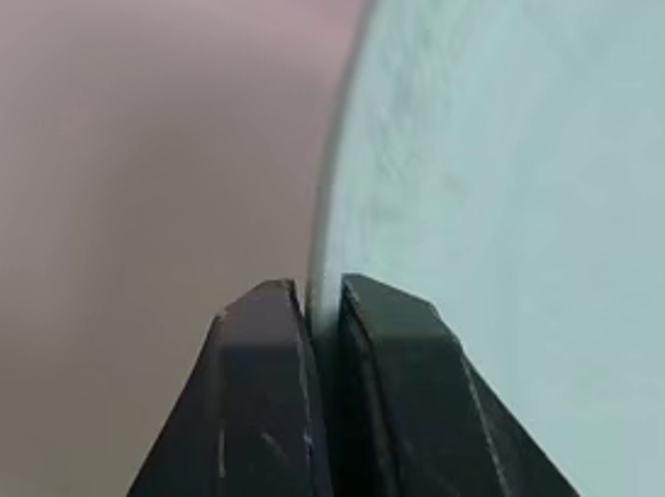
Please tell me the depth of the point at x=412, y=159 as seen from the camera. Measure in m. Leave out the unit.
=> 0.117
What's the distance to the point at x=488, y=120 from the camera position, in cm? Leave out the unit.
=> 12.3
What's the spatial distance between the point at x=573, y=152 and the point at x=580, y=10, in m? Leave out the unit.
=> 0.018
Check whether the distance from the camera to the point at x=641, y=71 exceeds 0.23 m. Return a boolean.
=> false
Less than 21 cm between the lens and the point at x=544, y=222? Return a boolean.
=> true
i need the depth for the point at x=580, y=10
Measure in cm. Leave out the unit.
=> 12.8
